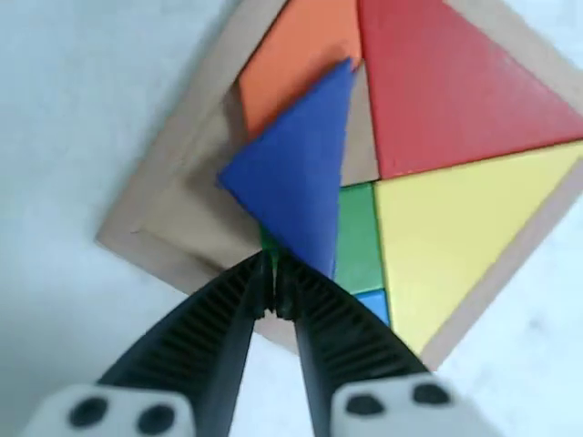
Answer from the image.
depth at the square wooden tray seen at 138,238 - 12.5 cm
depth at the surface at 429,142 - 12.0 cm
depth at the surface at 484,191 - 12.5 cm
depth at the surface at 465,405 - 7.3 cm
depth at the surface at 358,158 - 12.0 cm
depth at the surface at 116,163 - 12.3 cm
depth at the surface at 229,25 - 11.4 cm
